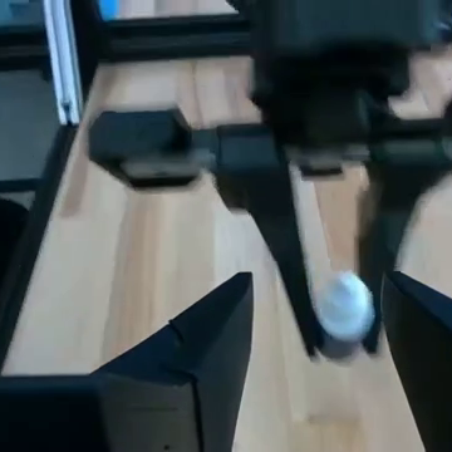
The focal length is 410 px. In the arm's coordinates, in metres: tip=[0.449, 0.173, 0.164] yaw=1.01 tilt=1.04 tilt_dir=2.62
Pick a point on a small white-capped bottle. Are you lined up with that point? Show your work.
Small white-capped bottle: at (344, 303)
Spot straight below the gripper: (323, 438)
Error right in the picture ≈ 0.008 m
Error up in the picture ≈ 0.012 m
Picture right, in the arm's axes = (cos(yaw), sin(yaw)) = (cos(1.01), sin(1.01)) = (0.532, 0.847)
Picture up, in the arm's axes = (-sin(yaw), cos(yaw)) = (-0.847, 0.532)
Move = error right * picture right + error up * picture up = 0.008 * (0.532, 0.847) + 0.012 * (-0.847, 0.532) = (-0.006, 0.013) m
New position = tip + move = (0.449, 0.173) + (-0.006, 0.013) = (0.443, 0.186) m
Length of the move = sqrt((-0.006)^2 + 0.013^2) = 0.014 m
Lined up (within 0.02 m)? 0.014 < 0.02, so yes
